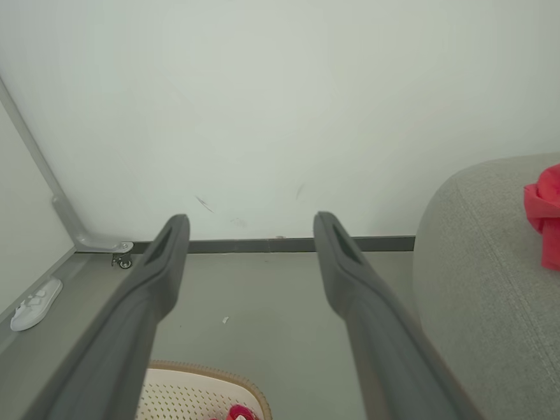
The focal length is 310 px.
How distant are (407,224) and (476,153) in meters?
0.203

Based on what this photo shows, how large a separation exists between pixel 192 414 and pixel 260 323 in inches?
9.34

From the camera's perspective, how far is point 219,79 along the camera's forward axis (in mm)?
644

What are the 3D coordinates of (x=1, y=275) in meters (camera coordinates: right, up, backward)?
(-0.698, -0.165, -0.696)

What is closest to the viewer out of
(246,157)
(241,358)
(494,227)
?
(494,227)

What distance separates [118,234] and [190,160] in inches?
15.80

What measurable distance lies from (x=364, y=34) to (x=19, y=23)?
737 mm

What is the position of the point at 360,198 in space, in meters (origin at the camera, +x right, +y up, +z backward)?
(0.183, 0.027, -0.762)

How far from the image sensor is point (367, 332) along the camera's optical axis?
2.85 inches

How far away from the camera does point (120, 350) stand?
0.201 feet

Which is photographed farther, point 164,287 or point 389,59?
point 389,59

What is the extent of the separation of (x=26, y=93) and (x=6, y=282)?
1.607 ft

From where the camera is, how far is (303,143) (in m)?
0.700

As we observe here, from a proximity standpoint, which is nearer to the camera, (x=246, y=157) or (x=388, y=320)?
(x=388, y=320)

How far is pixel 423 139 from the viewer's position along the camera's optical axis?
662 mm

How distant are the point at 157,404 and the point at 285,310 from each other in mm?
323

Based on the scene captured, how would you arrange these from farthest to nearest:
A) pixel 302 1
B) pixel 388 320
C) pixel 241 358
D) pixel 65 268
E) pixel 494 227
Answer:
1. pixel 65 268
2. pixel 241 358
3. pixel 302 1
4. pixel 494 227
5. pixel 388 320

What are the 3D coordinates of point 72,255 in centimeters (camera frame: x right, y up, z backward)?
(-66.9, -14.9, -93.8)

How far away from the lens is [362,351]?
0.242 feet

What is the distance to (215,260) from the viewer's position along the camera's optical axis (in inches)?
35.39

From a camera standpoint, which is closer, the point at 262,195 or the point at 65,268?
the point at 262,195

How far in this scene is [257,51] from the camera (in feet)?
1.980

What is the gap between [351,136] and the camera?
26.69 inches
